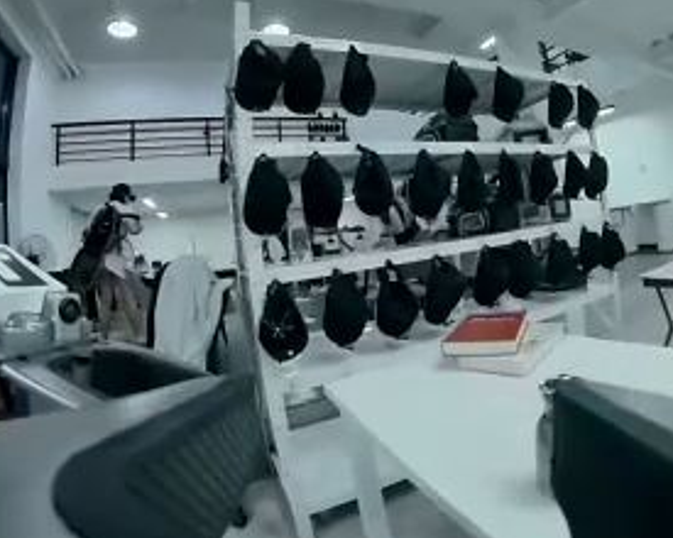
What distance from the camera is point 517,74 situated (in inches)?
60.28

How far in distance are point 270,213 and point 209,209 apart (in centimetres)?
616.5

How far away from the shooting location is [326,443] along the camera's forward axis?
1529 millimetres

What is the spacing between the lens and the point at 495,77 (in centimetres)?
148.8

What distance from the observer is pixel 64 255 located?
5905 millimetres

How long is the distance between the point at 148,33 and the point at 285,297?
19.725ft

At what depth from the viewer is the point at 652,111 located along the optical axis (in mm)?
3875

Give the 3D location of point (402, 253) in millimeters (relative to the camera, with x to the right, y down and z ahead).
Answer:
(242, -55, 1353)

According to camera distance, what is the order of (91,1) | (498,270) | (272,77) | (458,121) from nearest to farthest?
(272,77) → (498,270) → (458,121) → (91,1)

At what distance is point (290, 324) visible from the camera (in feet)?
3.89

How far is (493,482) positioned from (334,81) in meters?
1.51

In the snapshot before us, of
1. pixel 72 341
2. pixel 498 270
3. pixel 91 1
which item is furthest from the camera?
pixel 91 1

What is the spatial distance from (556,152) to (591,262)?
2.007 ft

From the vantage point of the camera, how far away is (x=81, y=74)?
547.1 centimetres

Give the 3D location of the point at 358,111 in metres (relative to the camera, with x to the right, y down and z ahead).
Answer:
(0.070, -0.570, 1.261)

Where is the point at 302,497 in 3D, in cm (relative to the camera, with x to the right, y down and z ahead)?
(-13.3, 78.4, 122.2)

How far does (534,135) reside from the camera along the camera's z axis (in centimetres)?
189.5

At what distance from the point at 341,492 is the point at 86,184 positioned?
6565mm

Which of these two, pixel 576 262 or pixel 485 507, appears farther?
pixel 576 262

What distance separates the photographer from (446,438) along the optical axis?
1.849 feet

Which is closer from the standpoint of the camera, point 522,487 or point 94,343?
point 94,343

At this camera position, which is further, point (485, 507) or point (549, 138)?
point (549, 138)

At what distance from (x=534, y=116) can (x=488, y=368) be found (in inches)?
77.24
